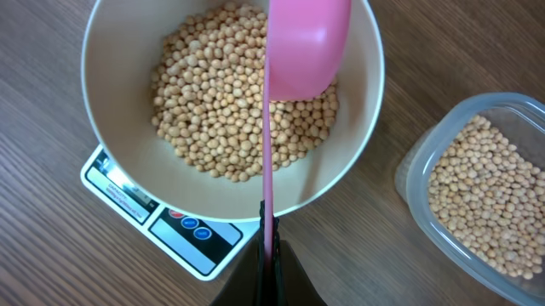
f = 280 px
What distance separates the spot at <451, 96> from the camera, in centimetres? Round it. about 26 cm
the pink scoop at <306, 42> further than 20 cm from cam no
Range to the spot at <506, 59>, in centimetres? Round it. about 26 cm
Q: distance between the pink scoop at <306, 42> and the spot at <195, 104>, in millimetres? about 121 mm
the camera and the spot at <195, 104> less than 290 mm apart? yes
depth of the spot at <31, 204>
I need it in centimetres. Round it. about 25 cm
